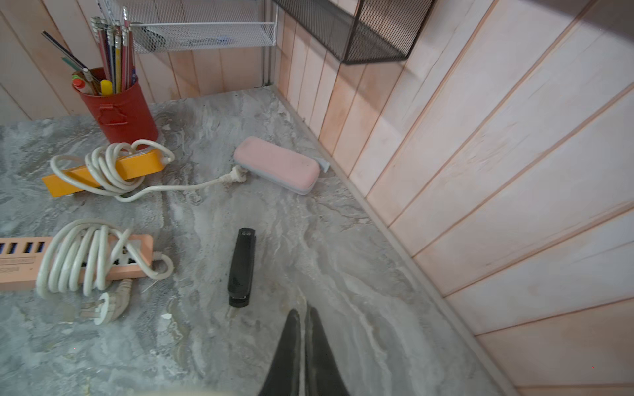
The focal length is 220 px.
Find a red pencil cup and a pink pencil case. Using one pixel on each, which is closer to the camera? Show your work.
Red pencil cup: pixel (122, 114), depth ≈ 39.2 cm
Pink pencil case: pixel (274, 162), depth ≈ 44.4 cm
Compare the depths: 39.2 < 44.4
Closer to the camera: red pencil cup
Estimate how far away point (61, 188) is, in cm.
33.9
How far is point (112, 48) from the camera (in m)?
0.36
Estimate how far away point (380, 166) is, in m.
0.44
